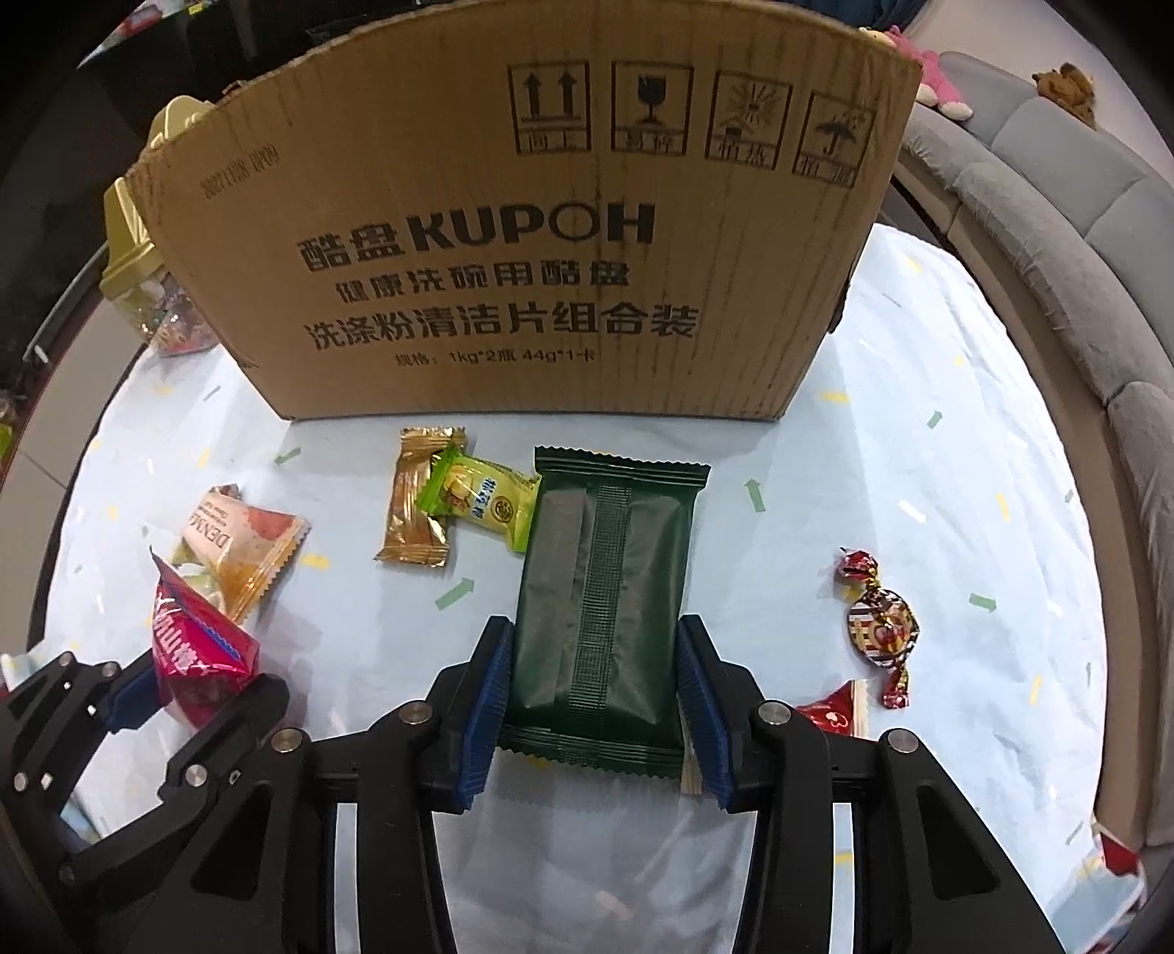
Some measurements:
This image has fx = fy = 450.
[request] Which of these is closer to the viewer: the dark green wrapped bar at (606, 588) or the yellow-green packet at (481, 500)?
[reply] dark green wrapped bar
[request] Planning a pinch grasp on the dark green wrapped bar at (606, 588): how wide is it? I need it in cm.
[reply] 4.3
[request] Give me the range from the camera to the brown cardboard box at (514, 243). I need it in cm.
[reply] 10.4
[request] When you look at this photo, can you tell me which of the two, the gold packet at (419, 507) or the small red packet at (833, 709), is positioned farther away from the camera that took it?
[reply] gold packet
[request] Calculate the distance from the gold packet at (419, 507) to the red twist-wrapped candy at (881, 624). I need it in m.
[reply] 0.163
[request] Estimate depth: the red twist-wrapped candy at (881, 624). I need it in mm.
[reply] 124
